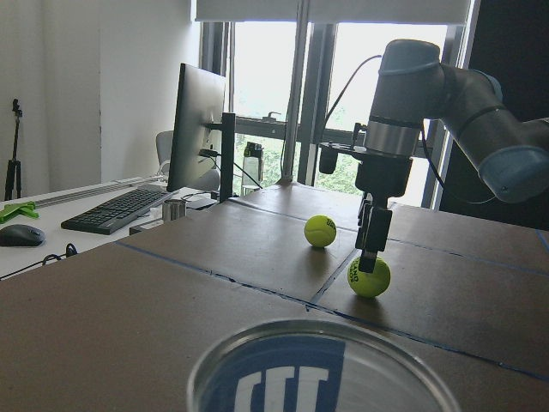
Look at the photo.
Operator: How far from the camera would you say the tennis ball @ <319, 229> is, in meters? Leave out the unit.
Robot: 0.80
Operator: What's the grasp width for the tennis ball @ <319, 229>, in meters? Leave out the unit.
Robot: 0.06
